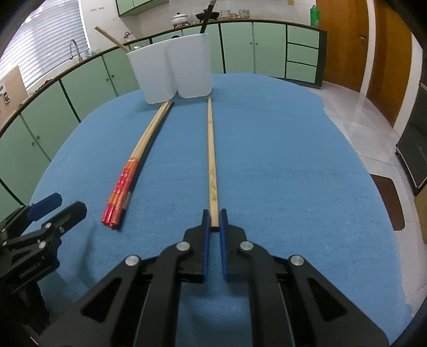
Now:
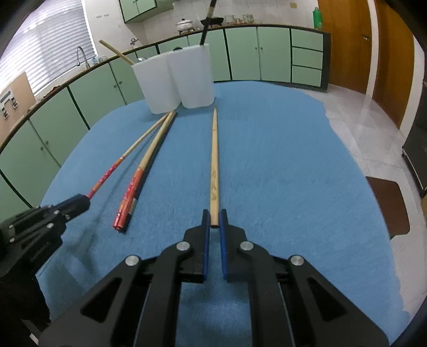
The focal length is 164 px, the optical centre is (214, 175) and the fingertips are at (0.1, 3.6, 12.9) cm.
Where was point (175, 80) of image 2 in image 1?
[173, 68]
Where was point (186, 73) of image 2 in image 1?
[184, 61]
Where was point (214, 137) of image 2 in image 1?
[210, 130]
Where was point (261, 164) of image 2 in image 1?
[261, 157]
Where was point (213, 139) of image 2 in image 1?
[210, 132]
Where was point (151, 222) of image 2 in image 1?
[148, 219]
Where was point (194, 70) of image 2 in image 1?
[193, 58]
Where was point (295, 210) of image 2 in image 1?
[296, 205]
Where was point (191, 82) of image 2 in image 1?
[189, 70]
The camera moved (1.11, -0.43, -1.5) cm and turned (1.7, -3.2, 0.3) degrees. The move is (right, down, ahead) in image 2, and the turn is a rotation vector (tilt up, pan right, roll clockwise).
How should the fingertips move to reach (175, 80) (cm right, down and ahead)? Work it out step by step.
Match in image 1: (173, 68)
Lens distortion: too large to triangulate
Depth by eye ≈ 26.7 cm
Right of the camera ≈ -7.3 cm
Down from the camera ≈ -18.0 cm
From the fingertips = (right, down, depth) - fingertips = (-7.3, -18.0, 26.7) - (0.1, 3.6, 12.9) = (-7.4, -21.6, 13.8) cm
Would the fingertips close on that exact spot? no
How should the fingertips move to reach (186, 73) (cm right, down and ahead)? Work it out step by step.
Match in image 1: (184, 61)
Lens distortion: too large to triangulate
Depth by eye ≈ 24.8 cm
Right of the camera ≈ -4.9 cm
Down from the camera ≈ -18.1 cm
From the fingertips = (right, down, depth) - fingertips = (-4.9, -18.1, 24.8) - (0.1, 3.6, 12.9) = (-5.0, -21.7, 11.9) cm
Would the fingertips close on that exact spot? no
